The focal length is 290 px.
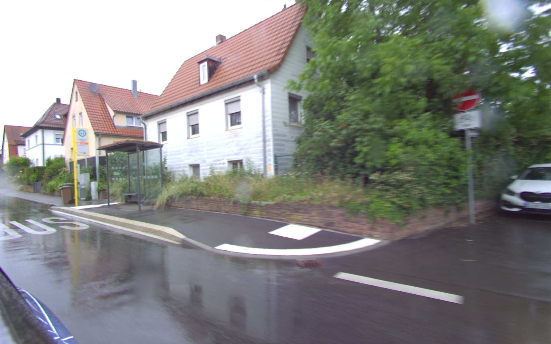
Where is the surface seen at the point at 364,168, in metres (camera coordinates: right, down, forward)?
(2.33, -0.07, 7.19)

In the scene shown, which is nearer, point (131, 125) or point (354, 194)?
point (354, 194)

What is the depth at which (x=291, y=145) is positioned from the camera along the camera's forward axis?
11406mm

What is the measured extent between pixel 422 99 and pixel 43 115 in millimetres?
48595

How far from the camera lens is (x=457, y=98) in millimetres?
7430

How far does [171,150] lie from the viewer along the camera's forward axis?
49.8ft

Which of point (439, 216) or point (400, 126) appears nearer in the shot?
point (400, 126)

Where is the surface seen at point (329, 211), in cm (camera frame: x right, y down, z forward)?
(139, 93, 683)

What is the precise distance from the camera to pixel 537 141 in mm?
9978

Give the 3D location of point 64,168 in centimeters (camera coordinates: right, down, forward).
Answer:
(-1779, -23, 2466)

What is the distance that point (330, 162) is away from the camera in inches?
319

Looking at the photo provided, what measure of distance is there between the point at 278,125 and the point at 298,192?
371 centimetres

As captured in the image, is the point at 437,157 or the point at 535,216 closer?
the point at 437,157

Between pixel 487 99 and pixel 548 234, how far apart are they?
3.59 m

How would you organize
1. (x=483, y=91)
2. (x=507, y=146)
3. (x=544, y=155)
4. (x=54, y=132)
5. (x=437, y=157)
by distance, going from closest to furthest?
(x=437, y=157) < (x=483, y=91) < (x=507, y=146) < (x=544, y=155) < (x=54, y=132)

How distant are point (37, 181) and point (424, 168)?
34.8m

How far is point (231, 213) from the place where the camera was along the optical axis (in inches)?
353

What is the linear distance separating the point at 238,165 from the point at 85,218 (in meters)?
5.90

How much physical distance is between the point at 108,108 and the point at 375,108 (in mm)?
24684

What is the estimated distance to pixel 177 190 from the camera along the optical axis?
10971 millimetres

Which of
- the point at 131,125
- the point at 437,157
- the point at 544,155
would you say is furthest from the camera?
the point at 131,125

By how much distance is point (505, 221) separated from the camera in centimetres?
768

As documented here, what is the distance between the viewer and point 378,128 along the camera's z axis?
650 cm
